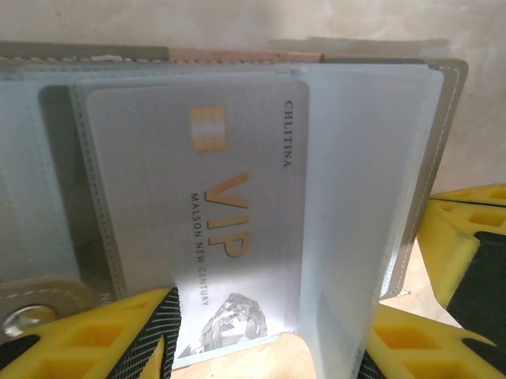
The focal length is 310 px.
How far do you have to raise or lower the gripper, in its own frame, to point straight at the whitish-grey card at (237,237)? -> Up 1.8 centimetres
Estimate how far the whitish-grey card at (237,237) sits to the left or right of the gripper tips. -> Left 0.4 centimetres
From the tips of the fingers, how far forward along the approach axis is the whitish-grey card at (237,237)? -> 1.0 centimetres
